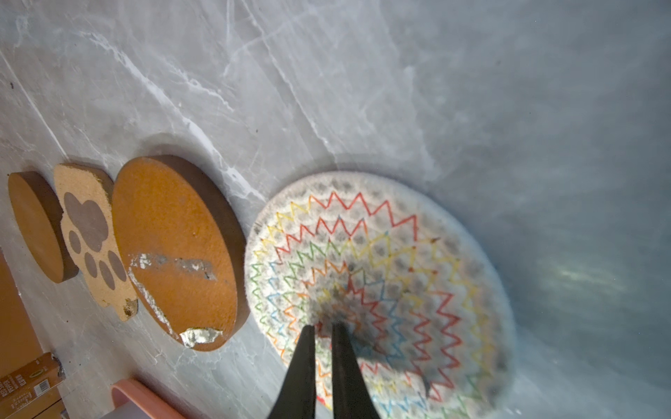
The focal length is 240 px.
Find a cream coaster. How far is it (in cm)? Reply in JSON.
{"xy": [381, 236], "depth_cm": 7.7}
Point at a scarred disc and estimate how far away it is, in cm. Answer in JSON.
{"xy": [174, 246], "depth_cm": 12.6}
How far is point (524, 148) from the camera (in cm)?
6.1
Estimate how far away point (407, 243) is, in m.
0.074
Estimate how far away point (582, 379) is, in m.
0.066
